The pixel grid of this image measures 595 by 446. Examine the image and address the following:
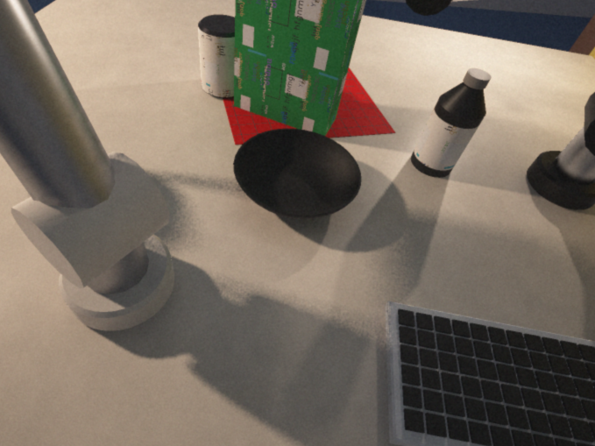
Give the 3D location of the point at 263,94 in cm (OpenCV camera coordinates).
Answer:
(-5.4, -20.1, 56.8)

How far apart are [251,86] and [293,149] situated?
0.128 m

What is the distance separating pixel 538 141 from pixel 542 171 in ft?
0.479

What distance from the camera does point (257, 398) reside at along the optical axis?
334mm

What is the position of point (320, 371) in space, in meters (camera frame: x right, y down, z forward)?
(0.021, 0.140, 0.357)

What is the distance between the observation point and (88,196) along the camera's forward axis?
0.260 metres

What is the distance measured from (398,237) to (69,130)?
37.5cm

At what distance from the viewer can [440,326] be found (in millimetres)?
386

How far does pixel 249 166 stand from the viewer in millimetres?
498

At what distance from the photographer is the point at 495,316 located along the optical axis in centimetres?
42.3

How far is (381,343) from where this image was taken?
1.258 ft

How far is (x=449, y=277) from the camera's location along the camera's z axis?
0.449m

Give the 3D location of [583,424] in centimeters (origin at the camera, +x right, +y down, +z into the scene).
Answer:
(25.4, 17.9, 34.5)

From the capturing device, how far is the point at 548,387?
362mm

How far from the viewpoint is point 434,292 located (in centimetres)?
43.2

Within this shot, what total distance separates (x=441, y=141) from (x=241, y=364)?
39.0 centimetres
